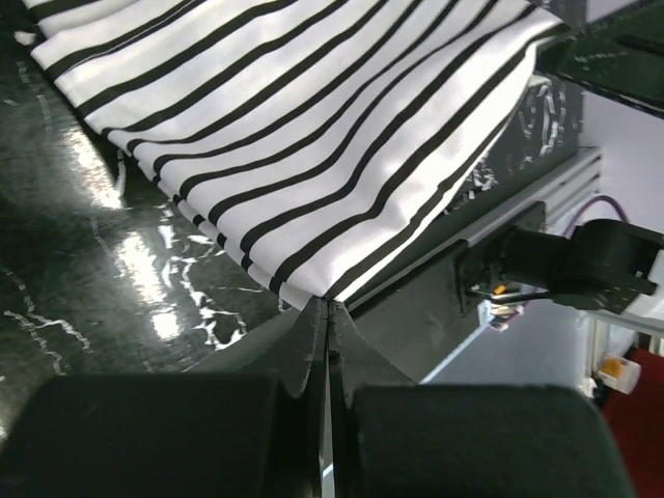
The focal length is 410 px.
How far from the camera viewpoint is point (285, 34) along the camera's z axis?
225 mm

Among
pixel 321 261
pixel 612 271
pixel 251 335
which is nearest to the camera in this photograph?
pixel 321 261

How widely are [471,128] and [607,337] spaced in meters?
0.91

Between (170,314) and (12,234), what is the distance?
9.1 cm

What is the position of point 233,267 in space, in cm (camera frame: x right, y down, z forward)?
(-6.6, 1.0, 26.9)

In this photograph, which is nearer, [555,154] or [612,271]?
[612,271]

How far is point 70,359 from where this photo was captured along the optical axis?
0.711 ft

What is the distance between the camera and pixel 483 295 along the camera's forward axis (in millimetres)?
469

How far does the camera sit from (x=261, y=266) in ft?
0.53

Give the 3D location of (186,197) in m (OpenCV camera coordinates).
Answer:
(-0.066, -0.025, 0.181)

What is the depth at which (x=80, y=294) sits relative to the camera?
214mm

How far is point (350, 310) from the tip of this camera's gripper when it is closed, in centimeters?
21.4

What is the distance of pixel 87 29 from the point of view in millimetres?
186

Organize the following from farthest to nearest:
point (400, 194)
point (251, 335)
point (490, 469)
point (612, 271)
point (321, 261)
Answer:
point (612, 271) → point (251, 335) → point (400, 194) → point (321, 261) → point (490, 469)

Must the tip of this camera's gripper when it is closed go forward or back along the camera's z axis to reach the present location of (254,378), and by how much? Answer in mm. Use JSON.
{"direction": "back", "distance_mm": 114}

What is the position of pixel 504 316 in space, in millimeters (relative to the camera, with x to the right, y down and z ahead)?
(224, 84, 528)

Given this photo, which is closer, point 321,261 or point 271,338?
point 321,261

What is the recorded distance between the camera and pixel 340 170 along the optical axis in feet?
0.63

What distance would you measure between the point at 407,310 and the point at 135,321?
24.8cm

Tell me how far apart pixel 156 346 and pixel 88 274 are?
6.0 centimetres

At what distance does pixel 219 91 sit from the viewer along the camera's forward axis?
21.1 cm

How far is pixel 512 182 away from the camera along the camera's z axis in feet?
1.60

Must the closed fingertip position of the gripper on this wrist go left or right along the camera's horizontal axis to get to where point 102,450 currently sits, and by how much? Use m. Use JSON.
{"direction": "left", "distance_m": 0.016}

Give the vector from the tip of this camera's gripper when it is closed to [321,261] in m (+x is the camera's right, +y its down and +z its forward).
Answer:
(-0.003, -0.016, 0.001)

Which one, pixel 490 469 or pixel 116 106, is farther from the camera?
pixel 116 106

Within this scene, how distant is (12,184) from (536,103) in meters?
0.52

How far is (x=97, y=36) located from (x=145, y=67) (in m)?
0.02
